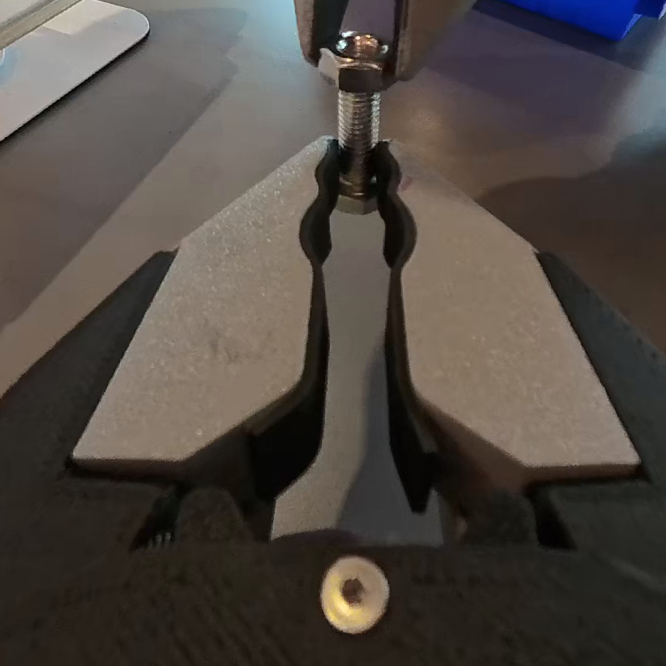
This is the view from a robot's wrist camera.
Query: The surface at <664, 618> or the surface at <299, 489>, farther from camera? Format: JSON
Result: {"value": "surface at <299, 489>"}
Query: Estimate the camera's range to the surface at <655, 379>. Measure in mm. Format: JSON
Result: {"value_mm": 75}
Query: What distance is the surface at <391, 63> from the camera at? Measure in mm. Format: JSON
Result: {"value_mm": 112}
Query: depth from camera for the surface at <369, 139>
Measure in mm. Format: JSON
Result: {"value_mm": 123}
Query: Looking at this photo, what's the depth of the surface at <104, 358>? Measure in mm. Format: JSON
Result: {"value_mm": 81}
Query: What's the depth of the surface at <624, 185> in this frame? Measure in mm. Format: JSON
Result: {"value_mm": 280}
